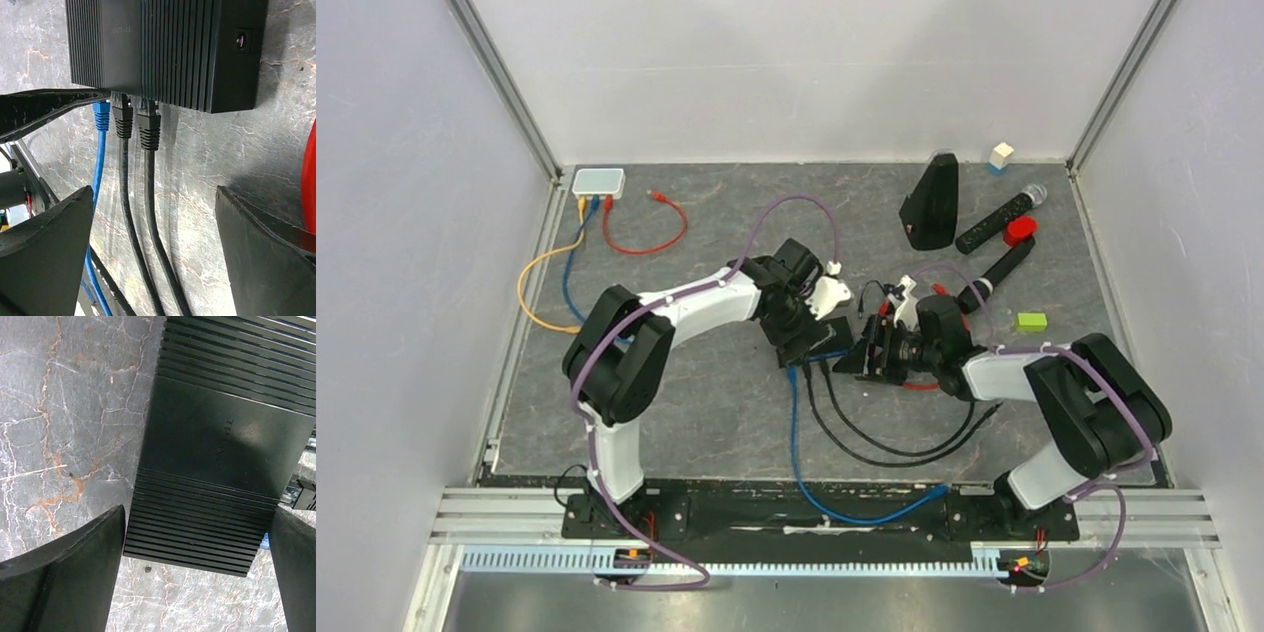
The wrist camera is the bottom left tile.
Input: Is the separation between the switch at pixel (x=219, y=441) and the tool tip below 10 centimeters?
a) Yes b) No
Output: a
